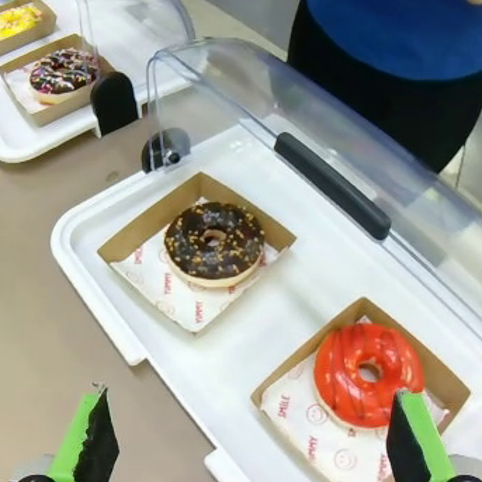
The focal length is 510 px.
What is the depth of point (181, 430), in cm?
40.6
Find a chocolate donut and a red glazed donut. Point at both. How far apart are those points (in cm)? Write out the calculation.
Chocolate donut: at (217, 239), depth ~ 47.8 cm
Red glazed donut: at (370, 347), depth ~ 40.8 cm
Offset in the image plane ~ 15.9 cm
Depth offset = 47.8 - 40.8 = 7.0 cm
Total distance = sqrt(offset in the image plane**2 + depth offset**2) = sqrt(15.9**2 + 7.0**2) = 17.4 cm
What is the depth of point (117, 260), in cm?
48.3
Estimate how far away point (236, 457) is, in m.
0.389
